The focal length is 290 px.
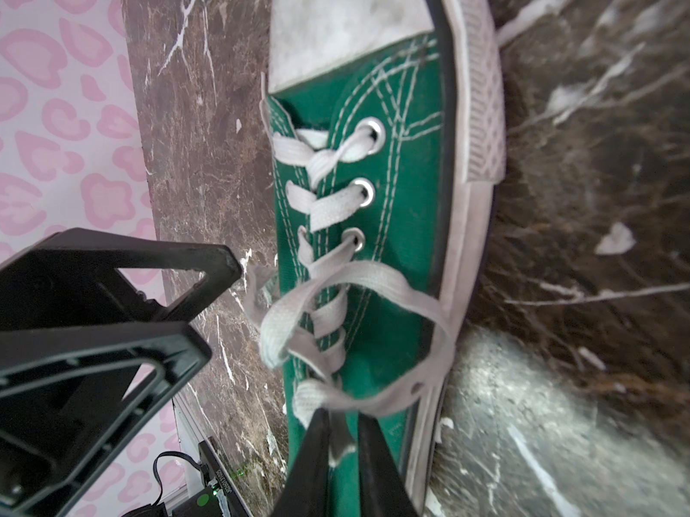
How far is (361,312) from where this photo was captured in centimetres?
10.9

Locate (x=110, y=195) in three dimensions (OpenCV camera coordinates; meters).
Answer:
(-0.427, -0.108, 0.524)

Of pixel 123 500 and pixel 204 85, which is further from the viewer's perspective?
pixel 123 500

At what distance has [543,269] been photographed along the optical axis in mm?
92

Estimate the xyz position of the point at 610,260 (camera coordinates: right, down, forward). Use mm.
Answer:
(73, 1, 80)

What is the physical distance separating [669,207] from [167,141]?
445 millimetres

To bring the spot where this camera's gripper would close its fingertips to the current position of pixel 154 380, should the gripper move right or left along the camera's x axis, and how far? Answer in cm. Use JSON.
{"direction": "left", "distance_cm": 5.9}

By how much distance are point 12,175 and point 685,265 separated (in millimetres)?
711

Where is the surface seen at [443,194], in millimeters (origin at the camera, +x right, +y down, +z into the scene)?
(29, -18, 86)

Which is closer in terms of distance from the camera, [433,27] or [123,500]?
[433,27]

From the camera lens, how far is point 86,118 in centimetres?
48.6

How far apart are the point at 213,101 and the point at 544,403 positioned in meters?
0.293

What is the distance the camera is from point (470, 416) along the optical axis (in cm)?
11.9

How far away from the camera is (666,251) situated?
72 millimetres

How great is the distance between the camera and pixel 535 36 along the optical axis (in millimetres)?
84

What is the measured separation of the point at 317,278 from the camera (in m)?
0.102

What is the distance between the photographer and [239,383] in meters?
0.314

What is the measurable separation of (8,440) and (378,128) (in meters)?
0.143

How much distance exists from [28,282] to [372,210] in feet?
0.458

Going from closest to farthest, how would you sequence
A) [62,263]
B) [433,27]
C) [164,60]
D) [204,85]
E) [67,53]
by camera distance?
[433,27] < [62,263] < [204,85] < [164,60] < [67,53]

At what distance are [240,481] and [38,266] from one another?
36.3 centimetres

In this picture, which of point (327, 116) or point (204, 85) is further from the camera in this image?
point (204, 85)

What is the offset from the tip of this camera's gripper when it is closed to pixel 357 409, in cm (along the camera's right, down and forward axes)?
(0.6, -0.7, -0.4)

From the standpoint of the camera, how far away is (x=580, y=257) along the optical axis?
8.5 centimetres

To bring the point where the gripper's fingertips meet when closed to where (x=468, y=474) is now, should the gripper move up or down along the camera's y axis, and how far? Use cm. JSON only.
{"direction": "down", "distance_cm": 3.5}

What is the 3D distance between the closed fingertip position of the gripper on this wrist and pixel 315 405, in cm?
1.0

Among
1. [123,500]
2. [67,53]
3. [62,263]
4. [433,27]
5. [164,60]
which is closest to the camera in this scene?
[433,27]
